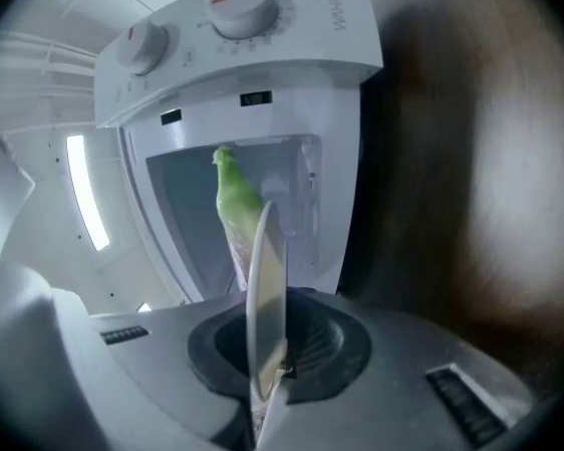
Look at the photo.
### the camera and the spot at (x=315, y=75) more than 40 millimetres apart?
yes

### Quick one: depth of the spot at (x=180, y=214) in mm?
roughly 179 millimetres

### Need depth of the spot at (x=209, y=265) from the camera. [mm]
roughly 258 millimetres

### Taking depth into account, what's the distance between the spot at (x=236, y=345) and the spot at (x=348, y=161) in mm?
roughly 147 millimetres

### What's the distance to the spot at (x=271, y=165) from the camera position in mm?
roughly 365 millimetres

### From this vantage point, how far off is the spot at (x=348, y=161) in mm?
roughly 112 millimetres

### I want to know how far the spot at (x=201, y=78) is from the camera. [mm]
roughly 64 millimetres

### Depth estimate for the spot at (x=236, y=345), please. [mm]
roughly 70 millimetres

